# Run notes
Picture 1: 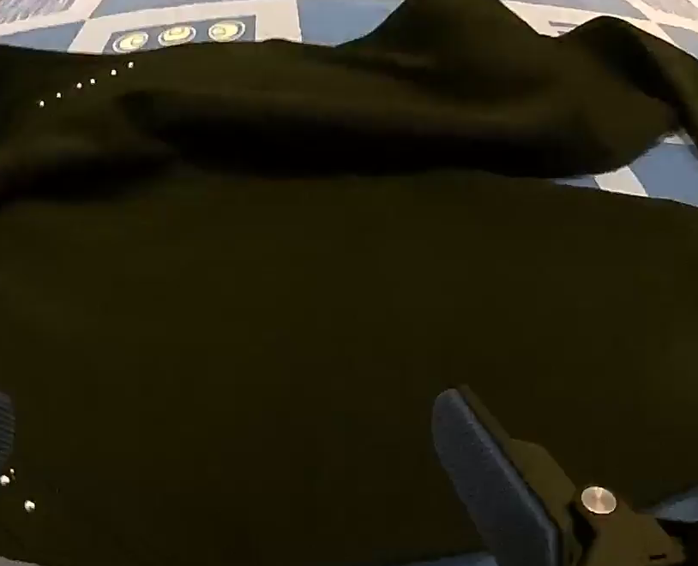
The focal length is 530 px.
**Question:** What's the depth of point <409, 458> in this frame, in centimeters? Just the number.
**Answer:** 19.9

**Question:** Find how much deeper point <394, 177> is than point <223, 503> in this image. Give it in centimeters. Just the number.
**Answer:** 11.5

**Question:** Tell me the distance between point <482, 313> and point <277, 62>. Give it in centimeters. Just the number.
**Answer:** 24.5

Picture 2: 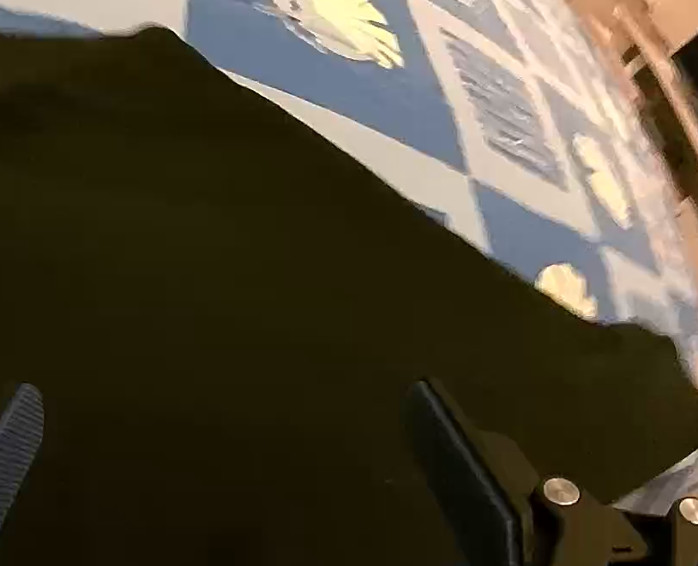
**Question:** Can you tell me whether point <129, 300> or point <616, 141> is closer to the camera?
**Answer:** point <129, 300>

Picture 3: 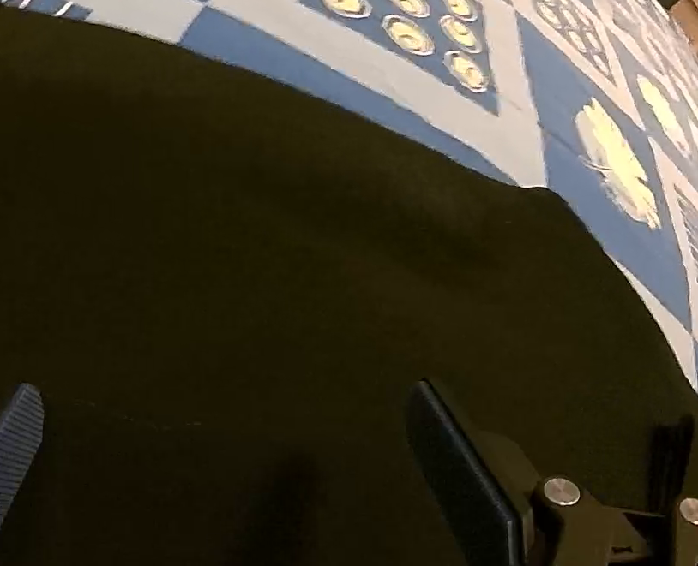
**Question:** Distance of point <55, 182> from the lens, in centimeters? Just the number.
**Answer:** 12.8

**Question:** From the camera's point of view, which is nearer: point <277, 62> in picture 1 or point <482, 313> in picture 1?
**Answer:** point <482, 313> in picture 1

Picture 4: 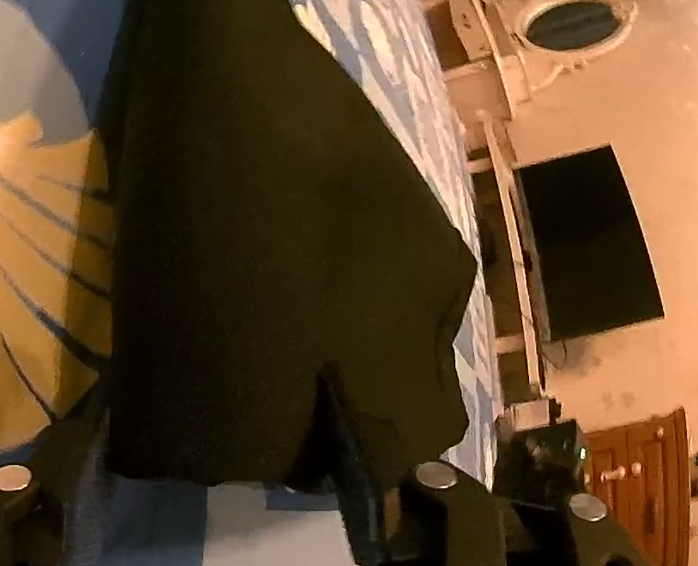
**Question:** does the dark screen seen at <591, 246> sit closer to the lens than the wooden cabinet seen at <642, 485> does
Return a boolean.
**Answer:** false

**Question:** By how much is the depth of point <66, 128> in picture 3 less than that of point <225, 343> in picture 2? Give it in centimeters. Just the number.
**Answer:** 5.2

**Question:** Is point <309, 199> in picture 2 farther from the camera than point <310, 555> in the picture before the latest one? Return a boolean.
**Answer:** true

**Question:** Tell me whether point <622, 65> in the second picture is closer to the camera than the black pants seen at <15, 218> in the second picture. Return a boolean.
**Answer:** false

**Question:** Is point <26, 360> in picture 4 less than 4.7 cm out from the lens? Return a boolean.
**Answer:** false

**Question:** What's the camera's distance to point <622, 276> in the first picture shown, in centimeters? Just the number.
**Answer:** 26.5

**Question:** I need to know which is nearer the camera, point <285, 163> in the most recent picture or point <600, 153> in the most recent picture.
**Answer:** point <285, 163> in the most recent picture

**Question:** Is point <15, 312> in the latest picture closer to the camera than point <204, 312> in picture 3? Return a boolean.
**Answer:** true

